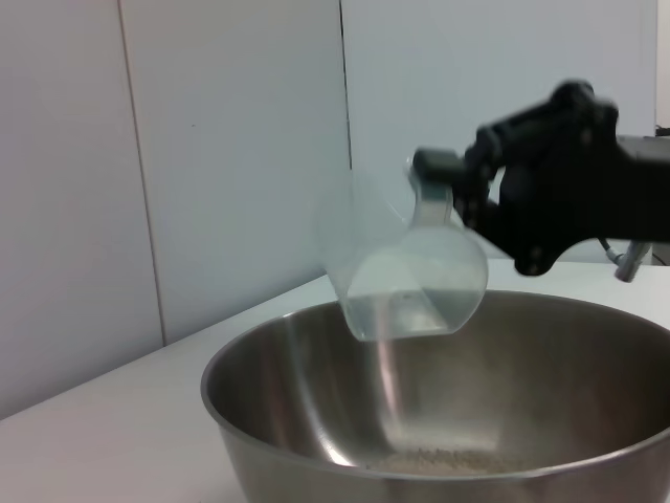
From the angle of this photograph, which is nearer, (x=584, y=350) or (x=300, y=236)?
(x=584, y=350)

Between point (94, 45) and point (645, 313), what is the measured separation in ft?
1.810

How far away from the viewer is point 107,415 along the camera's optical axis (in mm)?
475

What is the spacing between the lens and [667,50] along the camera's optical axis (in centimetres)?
208.6

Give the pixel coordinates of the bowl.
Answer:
[294, 410]

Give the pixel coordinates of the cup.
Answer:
[408, 263]

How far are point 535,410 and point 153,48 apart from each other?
46.9cm

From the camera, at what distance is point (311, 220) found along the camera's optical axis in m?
0.848

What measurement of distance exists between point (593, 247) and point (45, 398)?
0.644 metres

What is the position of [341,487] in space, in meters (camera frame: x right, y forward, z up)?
(0.004, 0.209, -0.076)

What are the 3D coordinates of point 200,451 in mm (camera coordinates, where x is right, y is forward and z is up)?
(-81, 409, -126)

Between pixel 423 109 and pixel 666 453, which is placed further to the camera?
pixel 423 109

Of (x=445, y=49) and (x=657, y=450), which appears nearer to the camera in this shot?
(x=657, y=450)

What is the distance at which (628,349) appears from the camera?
0.320m

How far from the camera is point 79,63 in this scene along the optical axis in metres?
0.542

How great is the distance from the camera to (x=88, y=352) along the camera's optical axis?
1.840 feet

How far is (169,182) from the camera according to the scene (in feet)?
2.066

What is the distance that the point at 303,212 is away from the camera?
2.720 feet

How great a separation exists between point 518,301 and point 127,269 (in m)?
0.365
